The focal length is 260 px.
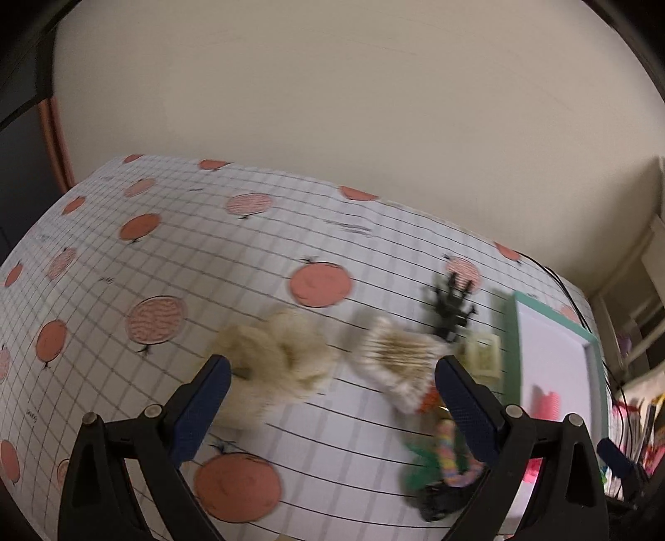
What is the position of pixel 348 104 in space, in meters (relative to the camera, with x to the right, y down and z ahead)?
(0.027, -0.298, 0.342)

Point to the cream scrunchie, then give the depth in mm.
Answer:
(277, 360), 173 mm

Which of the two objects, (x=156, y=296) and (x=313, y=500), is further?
(x=156, y=296)

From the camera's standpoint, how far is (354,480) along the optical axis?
6.18 inches

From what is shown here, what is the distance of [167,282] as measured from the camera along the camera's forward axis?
0.245m

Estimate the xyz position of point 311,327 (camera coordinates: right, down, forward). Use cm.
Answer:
(-1.7, 3.5, 21.7)

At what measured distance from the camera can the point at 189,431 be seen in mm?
65

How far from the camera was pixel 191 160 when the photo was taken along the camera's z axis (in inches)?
16.97

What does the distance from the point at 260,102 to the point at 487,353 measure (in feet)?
1.688

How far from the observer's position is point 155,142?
0.462 metres

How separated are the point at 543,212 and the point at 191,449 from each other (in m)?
0.563

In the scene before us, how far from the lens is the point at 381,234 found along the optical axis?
0.344 m

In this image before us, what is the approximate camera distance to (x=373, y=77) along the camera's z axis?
295 mm

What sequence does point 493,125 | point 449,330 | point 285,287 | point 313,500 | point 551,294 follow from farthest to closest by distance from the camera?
point 551,294
point 493,125
point 285,287
point 449,330
point 313,500

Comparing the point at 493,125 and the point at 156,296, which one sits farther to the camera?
the point at 493,125

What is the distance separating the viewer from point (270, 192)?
14.79 inches

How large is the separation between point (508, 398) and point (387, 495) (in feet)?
0.513

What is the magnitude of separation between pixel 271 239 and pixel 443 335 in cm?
22.5
